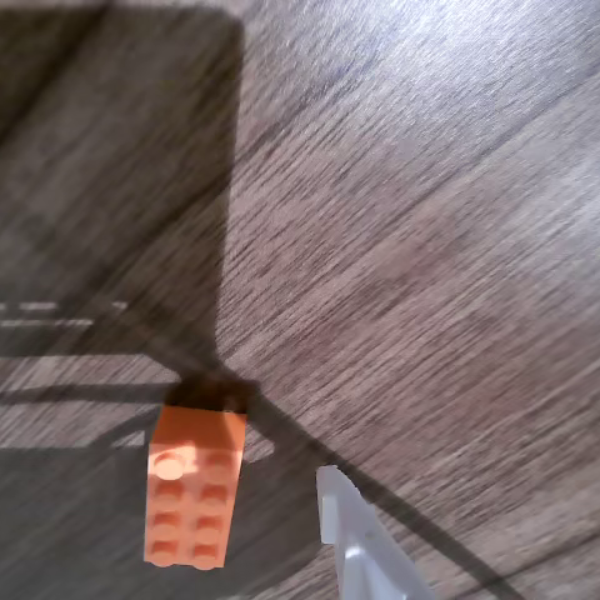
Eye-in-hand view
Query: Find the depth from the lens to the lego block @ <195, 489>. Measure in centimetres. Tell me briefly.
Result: The depth is 9 centimetres.
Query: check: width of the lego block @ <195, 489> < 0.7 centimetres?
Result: no
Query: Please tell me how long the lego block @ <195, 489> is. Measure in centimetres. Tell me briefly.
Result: It measures roughly 4 centimetres.
